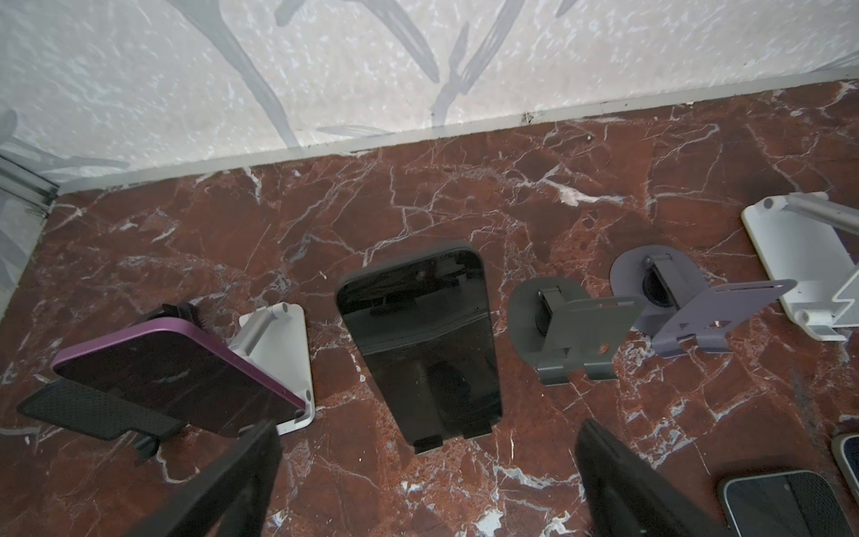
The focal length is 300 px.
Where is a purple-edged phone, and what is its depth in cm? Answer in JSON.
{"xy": [159, 364], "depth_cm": 16.9}
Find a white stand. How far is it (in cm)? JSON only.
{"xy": [270, 342], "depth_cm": 29.6}
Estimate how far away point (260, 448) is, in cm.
8.6
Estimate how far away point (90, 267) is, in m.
0.366
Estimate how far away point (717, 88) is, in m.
0.355
